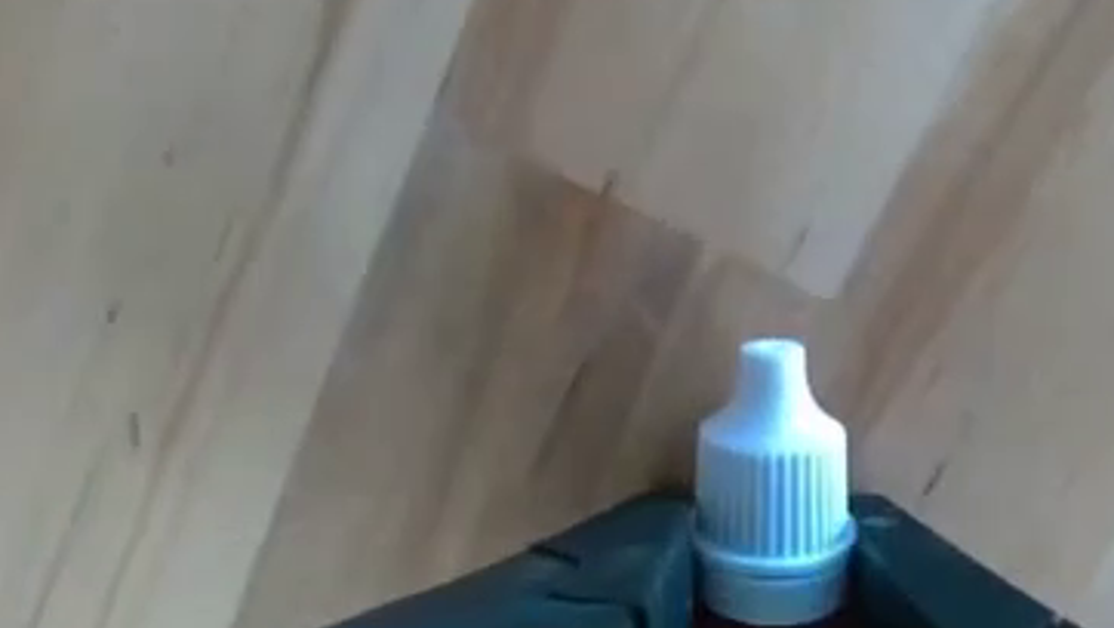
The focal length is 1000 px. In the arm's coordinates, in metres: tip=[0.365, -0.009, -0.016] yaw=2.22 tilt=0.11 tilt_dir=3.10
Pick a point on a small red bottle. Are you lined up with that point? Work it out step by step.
Small red bottle: at (773, 614)
Going straight down, the gripper lands at: (777, 528)
Offset right in the image ≈ -0.004 m
Offset up in the image ≈ 0.002 m
Image right, in the arm's axes = (cos(yaw), sin(yaw)) = (cos(2.22), sin(2.22)) = (-0.605, 0.797)
Image up, in the arm's axes = (-sin(yaw), cos(yaw)) = (-0.797, -0.605)
Move = offset right × image right + offset up × image up = -0.004 × (-0.605, 0.797) + 0.002 × (-0.797, -0.605) = (0.001, -0.004) m
Goal = tip + move = (0.365, -0.009) + (0.001, -0.004) = (0.366, -0.013) m
Length of the move = √(0.001² + (-0.004)²) = 0.004 m
Lined up (within 0.02 m)? 0.004 < 0.02, so yes
